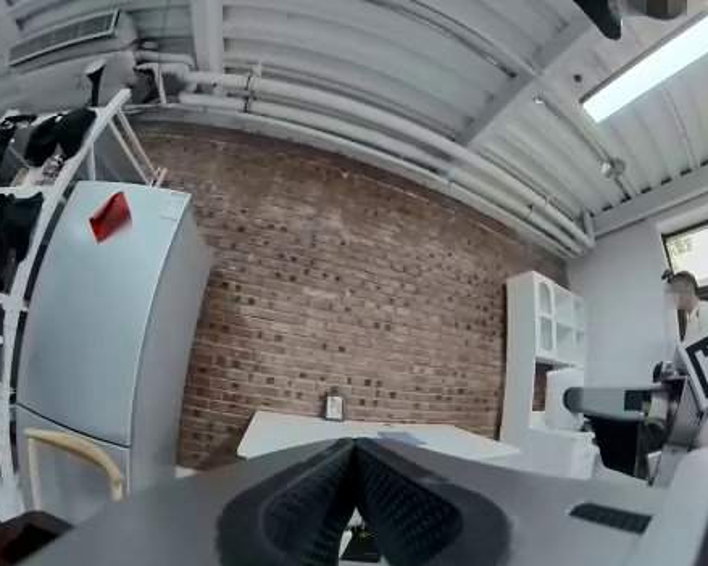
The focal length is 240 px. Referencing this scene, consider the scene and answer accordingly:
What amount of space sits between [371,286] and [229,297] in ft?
2.729

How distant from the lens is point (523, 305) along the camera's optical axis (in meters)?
1.646

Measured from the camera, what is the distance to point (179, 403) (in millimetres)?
929

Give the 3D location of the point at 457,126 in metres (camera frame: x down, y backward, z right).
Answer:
(-1.236, -1.714, 0.788)

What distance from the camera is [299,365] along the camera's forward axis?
1.254 meters

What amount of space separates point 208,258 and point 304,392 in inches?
34.02

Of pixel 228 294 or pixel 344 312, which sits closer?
pixel 228 294

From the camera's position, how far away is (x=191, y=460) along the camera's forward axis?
3.014 ft

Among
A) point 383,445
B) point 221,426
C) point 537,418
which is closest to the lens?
point 383,445

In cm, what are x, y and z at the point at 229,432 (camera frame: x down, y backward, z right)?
(76.4, -103.4, -65.5)

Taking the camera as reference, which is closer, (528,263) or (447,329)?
(447,329)

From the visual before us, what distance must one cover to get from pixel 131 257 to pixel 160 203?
0.201 metres

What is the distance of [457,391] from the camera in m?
1.516

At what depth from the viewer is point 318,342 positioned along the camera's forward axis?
132.2 centimetres

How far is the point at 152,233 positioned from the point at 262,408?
3.180 ft

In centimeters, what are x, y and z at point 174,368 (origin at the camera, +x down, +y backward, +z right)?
(34.1, -85.8, -76.9)

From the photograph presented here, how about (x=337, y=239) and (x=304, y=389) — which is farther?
(x=337, y=239)

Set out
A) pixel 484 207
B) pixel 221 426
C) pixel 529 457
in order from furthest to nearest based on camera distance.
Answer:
1. pixel 484 207
2. pixel 529 457
3. pixel 221 426

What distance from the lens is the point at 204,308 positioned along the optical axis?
1181 millimetres

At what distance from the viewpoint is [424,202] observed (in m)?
1.855

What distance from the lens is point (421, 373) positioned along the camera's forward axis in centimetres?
146.7

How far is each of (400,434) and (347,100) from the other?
6.140 ft

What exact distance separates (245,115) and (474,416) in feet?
8.459
